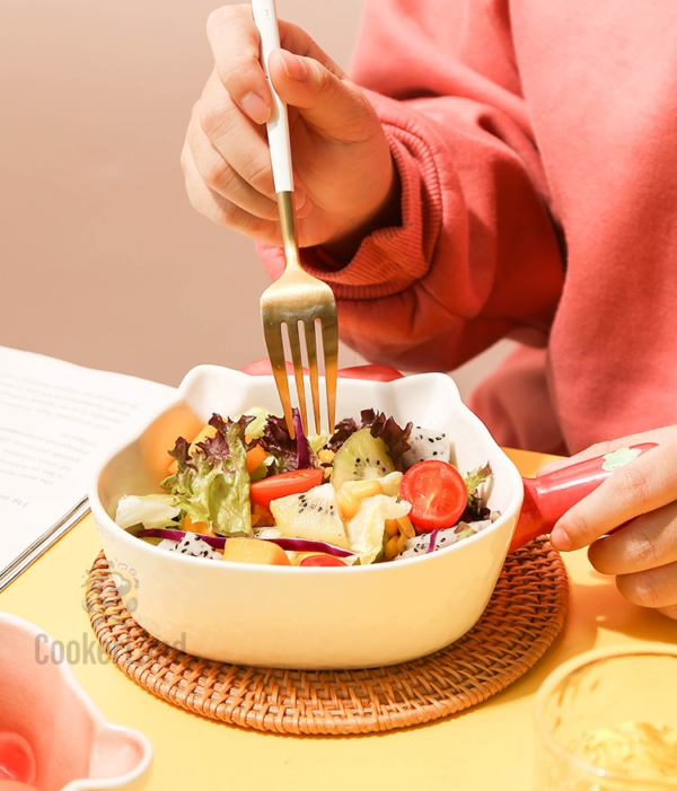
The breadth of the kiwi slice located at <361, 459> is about 1 inch.
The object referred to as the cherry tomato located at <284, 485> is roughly 1 inch long.
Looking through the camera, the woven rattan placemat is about 17 inches away.
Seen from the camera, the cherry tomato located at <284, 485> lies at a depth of 20 inches.
